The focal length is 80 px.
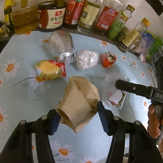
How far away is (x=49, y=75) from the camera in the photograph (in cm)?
15.1

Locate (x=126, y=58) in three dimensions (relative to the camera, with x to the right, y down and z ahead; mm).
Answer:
(194, -102, 287)

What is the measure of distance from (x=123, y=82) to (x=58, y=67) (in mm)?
135

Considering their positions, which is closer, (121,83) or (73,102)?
(73,102)

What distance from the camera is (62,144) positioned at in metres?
0.119

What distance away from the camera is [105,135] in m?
0.150

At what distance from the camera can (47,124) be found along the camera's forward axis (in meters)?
0.065

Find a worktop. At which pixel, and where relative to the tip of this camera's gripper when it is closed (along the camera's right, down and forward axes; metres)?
[18, 95], offset (-0.141, -0.009, -0.001)

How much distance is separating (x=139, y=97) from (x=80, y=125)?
26.3 centimetres

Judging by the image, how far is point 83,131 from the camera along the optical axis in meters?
0.143

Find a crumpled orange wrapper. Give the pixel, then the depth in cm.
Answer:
(108, 59), 19.1 cm

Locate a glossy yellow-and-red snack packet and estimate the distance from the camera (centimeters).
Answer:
[49, 70], 15.1 centimeters

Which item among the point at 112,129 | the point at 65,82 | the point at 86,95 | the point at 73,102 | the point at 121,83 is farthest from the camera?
the point at 65,82

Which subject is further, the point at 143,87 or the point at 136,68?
the point at 136,68

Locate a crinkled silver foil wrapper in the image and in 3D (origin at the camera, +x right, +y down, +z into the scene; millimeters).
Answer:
(61, 47), at (-40, -70, 142)

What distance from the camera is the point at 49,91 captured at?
155 mm

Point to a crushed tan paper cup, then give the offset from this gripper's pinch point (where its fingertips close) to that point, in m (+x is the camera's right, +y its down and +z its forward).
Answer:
(78, 99), offset (-0.003, -0.017, -0.037)

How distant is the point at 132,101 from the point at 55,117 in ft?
0.798

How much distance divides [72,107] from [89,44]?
0.233m

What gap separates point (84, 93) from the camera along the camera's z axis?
4.23 inches

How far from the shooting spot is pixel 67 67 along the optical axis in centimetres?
18.8

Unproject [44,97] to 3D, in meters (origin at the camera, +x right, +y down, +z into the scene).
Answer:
(-0.078, 0.034, 0.147)
